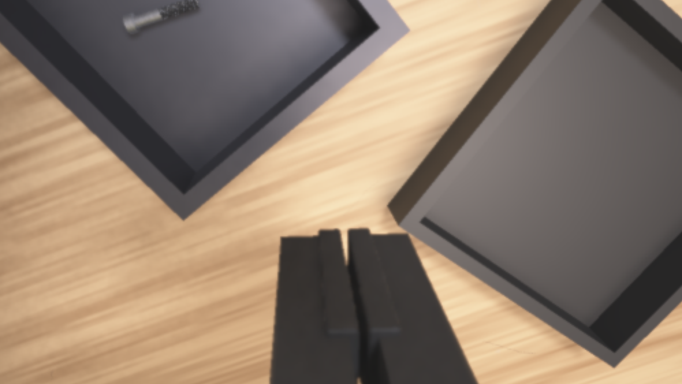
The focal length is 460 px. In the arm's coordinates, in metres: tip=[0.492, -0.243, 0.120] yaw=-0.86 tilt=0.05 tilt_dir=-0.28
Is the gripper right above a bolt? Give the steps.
Bolt: at (159, 14)
Spot straight below the gripper: (318, 163)
Offset right in the image ≈ -0.061 m
Offset up in the image ≈ 0.067 m
Image right, in the arm's axes = (cos(yaw), sin(yaw)) = (cos(-0.86), sin(-0.86)) = (0.652, -0.758)
Image up, in the arm's axes = (-sin(yaw), cos(yaw)) = (0.758, 0.652)
Move = offset right * image right + offset up * image up = -0.061 * (0.652, -0.758) + 0.067 * (0.758, 0.652) = (0.011, 0.090) m
Target = tip + move = (0.492, -0.243) + (0.011, 0.090) = (0.503, -0.153) m
Length of the move = sqrt(0.011^2 + 0.090^2) = 0.091 m
Lined up (within 0.02 m)? 0.091 >= 0.02, so no
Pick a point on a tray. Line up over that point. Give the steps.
Tray: at (570, 167)
Spot straight below the gripper: (318, 163)
Offset right in the image ≈ 0.115 m
Offset up in the image ≈ -0.006 m
Image right, in the arm's axes = (cos(yaw), sin(yaw)) = (cos(-0.86), sin(-0.86)) = (0.652, -0.758)
Image up, in the arm's axes = (-sin(yaw), cos(yaw)) = (0.758, 0.652)
Move = offset right * image right + offset up * image up = 0.115 * (0.652, -0.758) + (-0.006) * (0.758, 0.652) = (0.070, -0.091) m
Target = tip + move = (0.492, -0.243) + (0.070, -0.091) = (0.562, -0.334) m
Length of the move = sqrt(0.070^2 + (-0.091)^2) = 0.115 m
Lined up already (within 0.02 m)? 0.115 >= 0.02, so no
